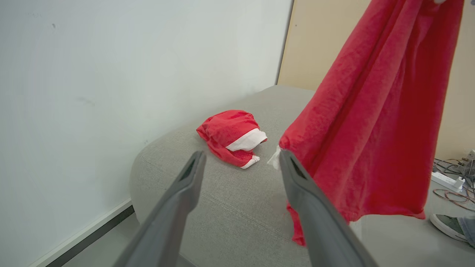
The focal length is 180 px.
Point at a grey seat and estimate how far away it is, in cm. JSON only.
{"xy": [239, 226], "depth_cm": 33.5}
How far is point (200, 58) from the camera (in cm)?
71.6
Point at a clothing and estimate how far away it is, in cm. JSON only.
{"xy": [230, 132], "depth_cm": 40.0}
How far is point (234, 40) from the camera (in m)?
0.866
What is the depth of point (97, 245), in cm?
55.6
